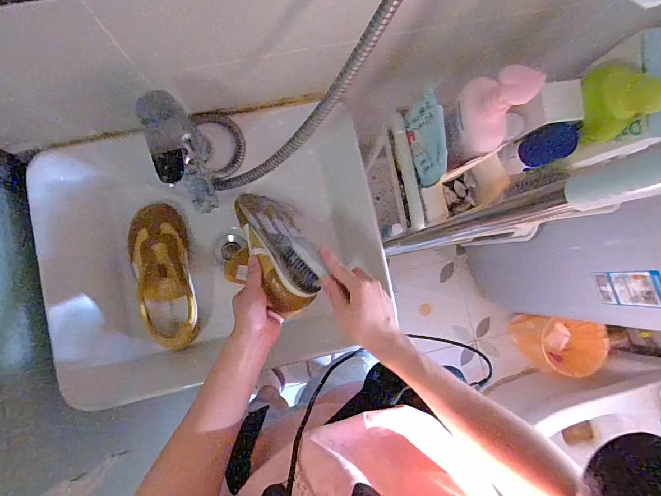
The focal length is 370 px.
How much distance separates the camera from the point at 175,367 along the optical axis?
21.85 inches

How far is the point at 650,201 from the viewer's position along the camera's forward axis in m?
0.63

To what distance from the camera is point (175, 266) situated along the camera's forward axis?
1.856 feet

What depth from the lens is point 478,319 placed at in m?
1.18

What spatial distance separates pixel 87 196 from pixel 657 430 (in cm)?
120.6

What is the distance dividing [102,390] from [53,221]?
0.763 ft

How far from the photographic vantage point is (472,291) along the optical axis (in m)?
1.19

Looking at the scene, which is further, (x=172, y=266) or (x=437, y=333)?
(x=437, y=333)

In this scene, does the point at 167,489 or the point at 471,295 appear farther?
the point at 471,295

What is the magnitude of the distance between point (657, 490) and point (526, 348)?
0.97 meters

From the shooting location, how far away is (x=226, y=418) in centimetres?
35.6

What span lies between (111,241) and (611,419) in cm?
115.4

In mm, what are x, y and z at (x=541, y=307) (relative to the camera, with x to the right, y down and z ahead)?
(586, 165, 1026)

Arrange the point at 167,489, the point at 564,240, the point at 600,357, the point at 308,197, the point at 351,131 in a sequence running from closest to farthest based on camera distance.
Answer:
the point at 167,489 → the point at 351,131 → the point at 308,197 → the point at 564,240 → the point at 600,357

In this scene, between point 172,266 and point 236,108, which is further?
point 172,266

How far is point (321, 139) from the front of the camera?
0.58m

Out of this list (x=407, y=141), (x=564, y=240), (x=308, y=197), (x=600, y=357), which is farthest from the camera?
(x=600, y=357)

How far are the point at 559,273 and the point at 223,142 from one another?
868mm

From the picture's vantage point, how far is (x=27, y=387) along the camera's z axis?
1.420ft

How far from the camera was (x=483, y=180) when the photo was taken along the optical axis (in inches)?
19.12

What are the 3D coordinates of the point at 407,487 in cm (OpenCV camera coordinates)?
(6.3, 19.7, 30.4)

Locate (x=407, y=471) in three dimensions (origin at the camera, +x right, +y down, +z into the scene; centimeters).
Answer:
(6.8, 19.8, 32.8)

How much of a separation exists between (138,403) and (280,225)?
31.5 centimetres
